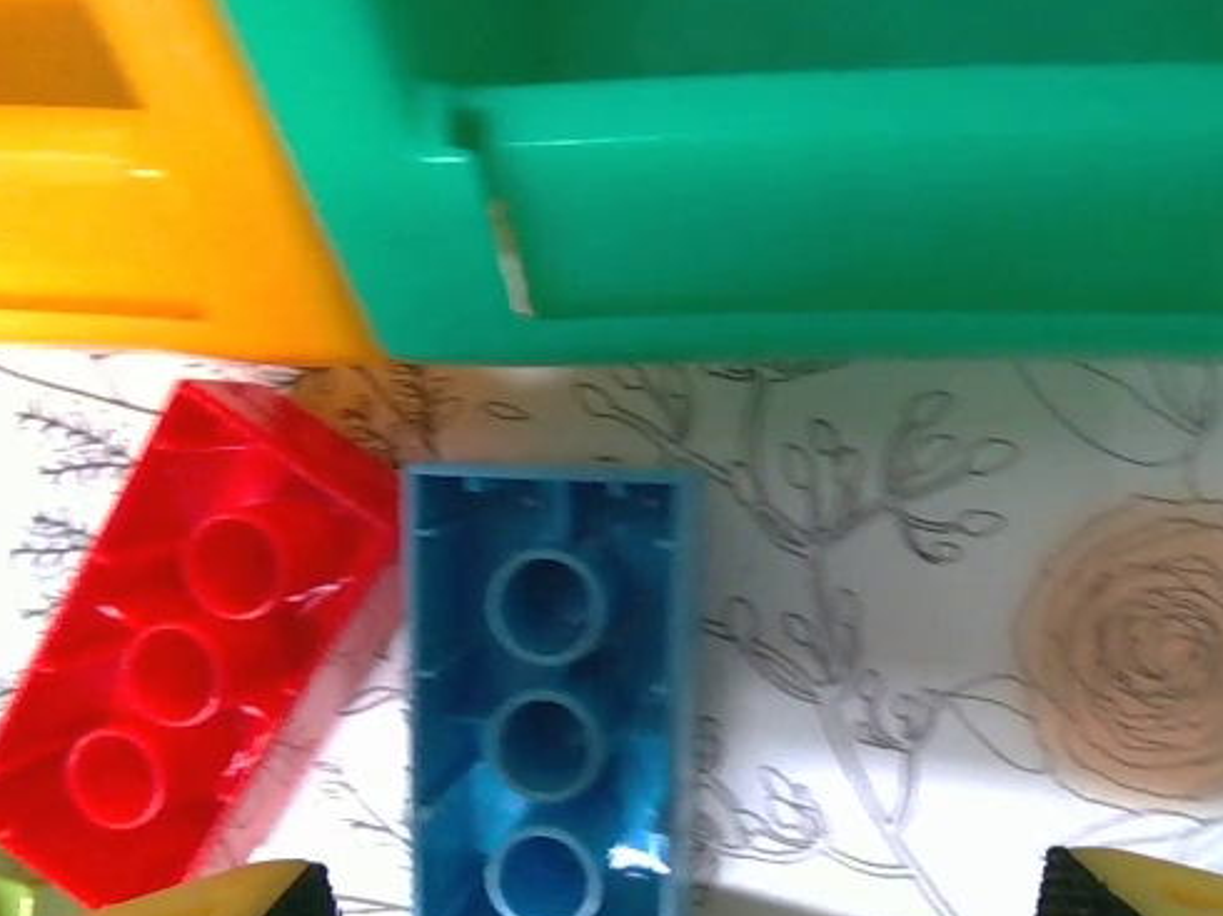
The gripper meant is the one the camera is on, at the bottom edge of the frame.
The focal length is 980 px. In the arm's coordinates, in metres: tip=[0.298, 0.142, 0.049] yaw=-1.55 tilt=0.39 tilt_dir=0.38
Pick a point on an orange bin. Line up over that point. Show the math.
Orange bin: pixel (71, 155)
Where the gripper would land: (724, 774)
Gap right in the image: about -0.052 m
Gap up in the image: about 0.070 m
Image right, in the arm's axes = (cos(yaw), sin(yaw)) = (cos(-1.55), sin(-1.55)) = (0.021, -1.000)
Image up, in the arm's axes = (-sin(yaw), cos(yaw)) = (1.000, 0.021)
Move = gap right * image right + gap up * image up = -0.052 * (0.021, -1.000) + 0.070 * (1.000, 0.021) = (0.069, 0.053) m
Target = tip + move = (0.298, 0.142) + (0.069, 0.053) = (0.367, 0.195) m
Distance to move = sqrt(0.069^2 + 0.053^2) = 0.087 m
Lined up already (within 0.02 m)? 0.087 >= 0.02, so no
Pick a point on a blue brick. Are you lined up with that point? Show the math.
Blue brick: pixel (545, 742)
Where the gripper would land: (724, 774)
Gap right in the image: about -0.020 m
Gap up in the image: about 0.009 m
Image right, in the arm's axes = (cos(yaw), sin(yaw)) = (cos(-1.55), sin(-1.55)) = (0.021, -1.000)
Image up, in the arm's axes = (-sin(yaw), cos(yaw)) = (1.000, 0.021)
Move = gap right * image right + gap up * image up = -0.020 * (0.021, -1.000) + 0.009 * (1.000, 0.021) = (0.009, 0.020) m
Target = tip + move = (0.298, 0.142) + (0.009, 0.020) = (0.307, 0.162) m
Distance to move = sqrt(0.009^2 + 0.020^2) = 0.022 m
Lined up (within 0.02 m)? 0.022 >= 0.02, so no
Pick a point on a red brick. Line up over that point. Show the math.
Red brick: pixel (170, 655)
Where the gripper would land: (724, 774)
Gap right in the image: about -0.068 m
Gap up in the image: about 0.019 m
Image right, in the arm's axes = (cos(yaw), sin(yaw)) = (cos(-1.55), sin(-1.55)) = (0.021, -1.000)
Image up, in the arm's axes = (-sin(yaw), cos(yaw)) = (1.000, 0.021)
Move = gap right * image right + gap up * image up = -0.068 * (0.021, -1.000) + 0.019 * (1.000, 0.021) = (0.018, 0.068) m
Target = tip + move = (0.298, 0.142) + (0.018, 0.068) = (0.316, 0.210) m
Distance to move = sqrt(0.018^2 + 0.068^2) = 0.070 m
Lined up already (within 0.02 m)? 0.070 >= 0.02, so no
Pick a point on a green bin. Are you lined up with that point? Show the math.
Green bin: pixel (919, 155)
Where the gripper would land: (724, 774)
Gap right in the image: about 0.021 m
Gap up in the image: about 0.068 m
Image right, in the arm's axes = (cos(yaw), sin(yaw)) = (cos(-1.55), sin(-1.55)) = (0.021, -1.000)
Image up, in the arm's axes = (-sin(yaw), cos(yaw)) = (1.000, 0.021)
Move = gap right * image right + gap up * image up = 0.021 * (0.021, -1.000) + 0.068 * (1.000, 0.021) = (0.068, -0.020) m
Target = tip + move = (0.298, 0.142) + (0.068, -0.020) = (0.366, 0.122) m
Distance to move = sqrt(0.068^2 + (-0.020)^2) = 0.071 m
Lined up (within 0.02 m)? 0.071 >= 0.02, so no
